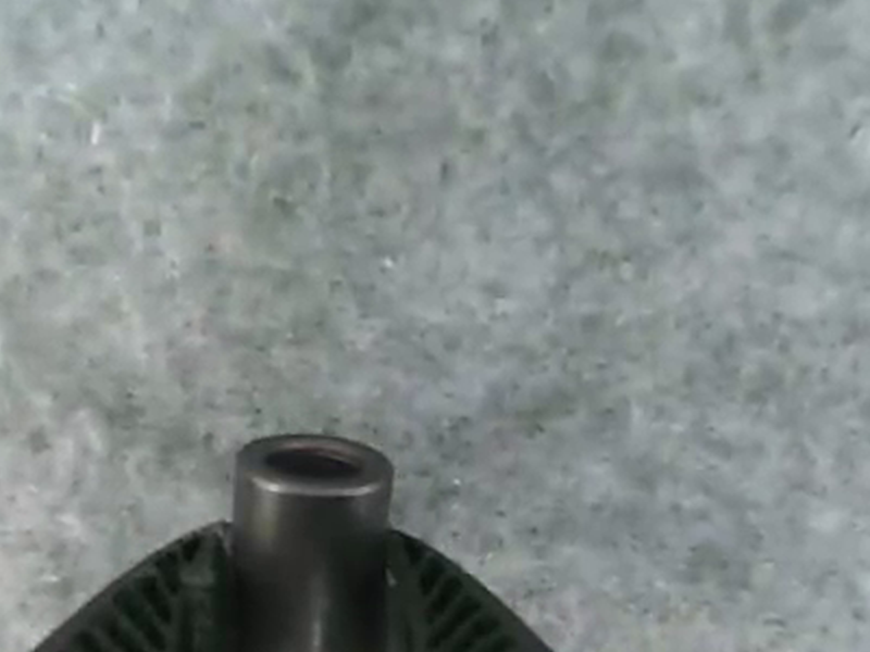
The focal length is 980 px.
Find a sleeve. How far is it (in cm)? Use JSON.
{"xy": [305, 583], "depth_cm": 11.1}
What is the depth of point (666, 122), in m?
0.121
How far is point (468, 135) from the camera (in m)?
0.122
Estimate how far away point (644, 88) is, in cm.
12.0
